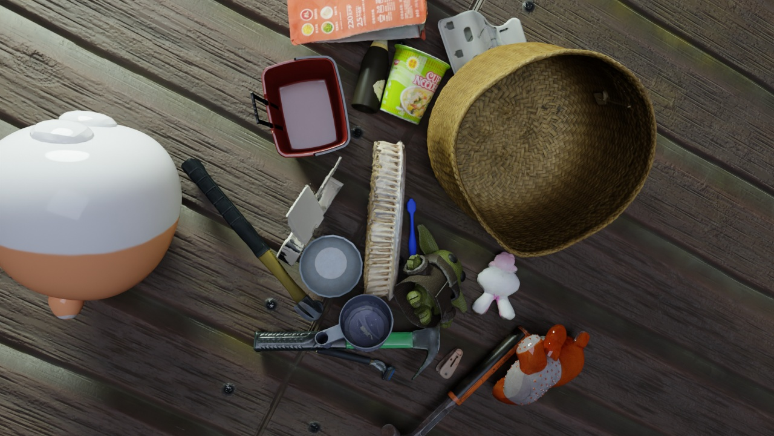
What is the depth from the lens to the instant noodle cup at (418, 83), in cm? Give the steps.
Opposite edges: (424, 52), (398, 117)
Actual size across the view ≈ 11.6 cm
Apparent size = √((424 - 398)² + (117 - 52)²) = 70 px
Focal length ≈ 550 px
Depth = focal length · actual size / apparent size = 550 · 11.6 / 70 = 91.1 cm
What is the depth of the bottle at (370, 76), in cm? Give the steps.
Opposite edges: (381, 40), (364, 112)
Actual size across the view ≈ 12.4 cm
Apparent size = √((381 - 364)² + (112 - 40)²) = 74 px
Depth = focal length · actual size / apparent size = 550 · 12.4 / 74 = 92.2 cm
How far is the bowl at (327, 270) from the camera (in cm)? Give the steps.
Opposite edges: (299, 266), (362, 266)
Actual size across the view ≈ 10.9 cm
Apparent size = 362 - 299 = 63 px
Depth = focal length · actual size / apparent size = 550 · 10.9 / 63 = 95.2 cm
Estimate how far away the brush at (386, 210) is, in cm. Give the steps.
Opposite edges: (389, 142), (379, 296)
Actual size across the view ≈ 25.8 cm
Apparent size = √((389 - 379)² + (296 - 142)²) = 154 px
Depth = focal length · actual size / apparent size = 550 · 25.8 / 154 = 92.1 cm
